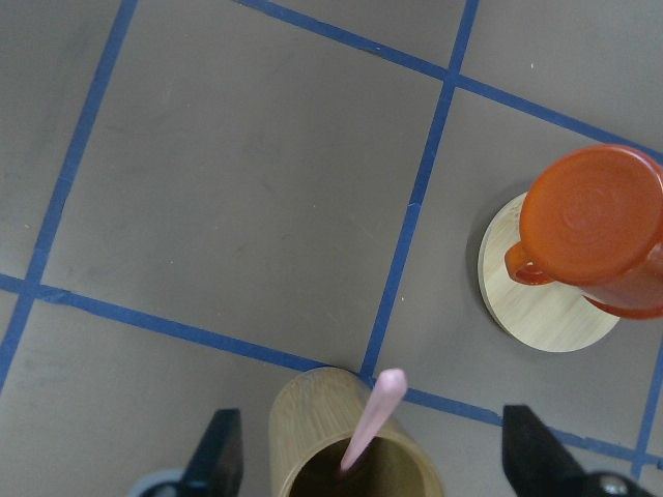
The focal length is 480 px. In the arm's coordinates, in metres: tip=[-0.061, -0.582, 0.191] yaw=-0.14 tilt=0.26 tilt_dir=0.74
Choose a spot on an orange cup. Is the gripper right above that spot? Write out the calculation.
Orange cup: at (593, 209)
Going straight down, the gripper lands at: (359, 410)
Error right in the image ≈ 0.111 m
Error up in the image ≈ 0.077 m
Image right, in the arm's axes = (cos(yaw), sin(yaw)) = (cos(-0.14), sin(-0.14)) = (0.990, -0.140)
Image up, in the arm's axes = (-sin(yaw), cos(yaw)) = (0.140, 0.990)
Move = error right × image right + error up × image up = 0.111 × (0.990, -0.140) + 0.077 × (0.140, 0.990) = (0.121, 0.061) m
Goal = tip + move = (-0.061, -0.582) + (0.121, 0.061) = (0.060, -0.521) m
Distance to move = √(0.121² + 0.061²) = 0.136 m
Lined up (within 0.02 m)? 0.136 ≥ 0.02, so no
